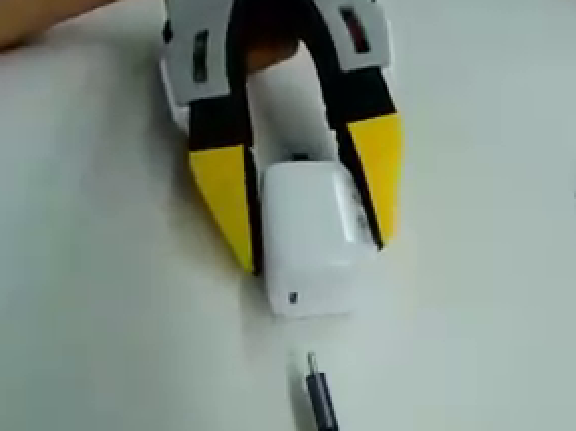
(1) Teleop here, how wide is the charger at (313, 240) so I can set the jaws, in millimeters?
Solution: Close to 36 mm.
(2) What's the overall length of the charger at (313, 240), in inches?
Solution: 2.2 in end to end.
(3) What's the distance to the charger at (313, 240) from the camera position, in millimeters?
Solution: Estimated at 140 mm.
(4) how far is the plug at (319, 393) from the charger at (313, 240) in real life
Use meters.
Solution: I get 0.050 m.
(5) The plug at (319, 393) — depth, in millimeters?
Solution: Around 134 mm.
